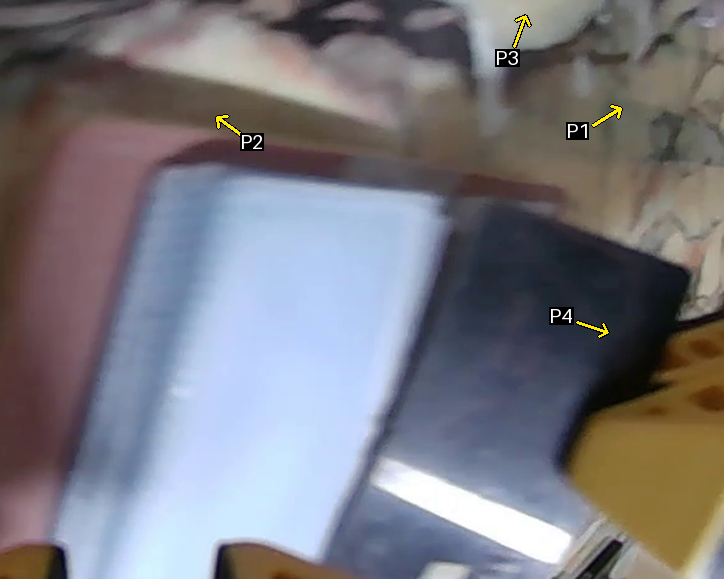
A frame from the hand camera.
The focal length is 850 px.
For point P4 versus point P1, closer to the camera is point P4.
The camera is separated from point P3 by 18 cm.
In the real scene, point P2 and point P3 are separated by 10 cm, point to point.
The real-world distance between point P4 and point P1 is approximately 12 cm.
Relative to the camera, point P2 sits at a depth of 11 cm.
